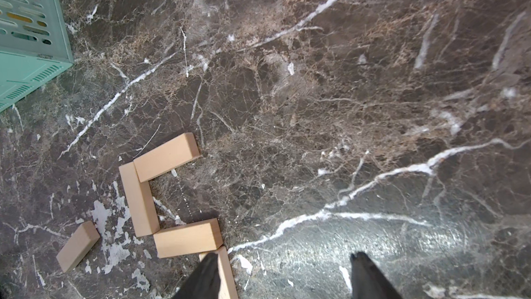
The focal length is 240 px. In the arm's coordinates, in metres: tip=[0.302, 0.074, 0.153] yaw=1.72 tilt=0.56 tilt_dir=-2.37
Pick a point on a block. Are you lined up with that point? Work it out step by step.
Block: at (178, 151)
Spot straight below the gripper: (335, 186)
Offset right in the picture ~ -0.178 m
Offset up in the picture ~ 0.027 m
Picture right, in the arm's axes = (cos(yaw), sin(yaw)) = (cos(1.72), sin(1.72)) = (-0.149, 0.989)
Picture up, in the arm's axes = (-sin(yaw), cos(yaw)) = (-0.989, -0.149)
Move = offset right * picture right + offset up * picture up = -0.178 * (-0.149, 0.989) + 0.027 * (-0.989, -0.149) = (0.000, -0.180) m
New position = tip + move = (0.302, 0.074) + (0.000, -0.180) = (0.302, -0.106) m
Distance to move = sqrt(0.000**2 + (-0.180)**2) = 0.180 m
Lined up (within 0.02 m)? 0.180 >= 0.02, so no
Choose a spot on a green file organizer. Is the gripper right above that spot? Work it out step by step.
Green file organizer: at (10, 45)
Spot straight below the gripper: (335, 186)
Offset right in the picture ~ -0.380 m
Offset up in the picture ~ 0.144 m
Picture right, in the arm's axes = (cos(yaw), sin(yaw)) = (cos(1.72), sin(1.72)) = (-0.149, 0.989)
Picture up, in the arm's axes = (-sin(yaw), cos(yaw)) = (-0.989, -0.149)
Move = offset right * picture right + offset up * picture up = -0.380 * (-0.149, 0.989) + 0.144 * (-0.989, -0.149) = (-0.086, -0.397) m
New position = tip + move = (0.302, 0.074) + (-0.086, -0.397) = (0.216, -0.323) m
Distance to move = sqrt((-0.086)**2 + (-0.397)**2) = 0.406 m
Lined up (within 0.02 m)? 0.406 >= 0.02, so no
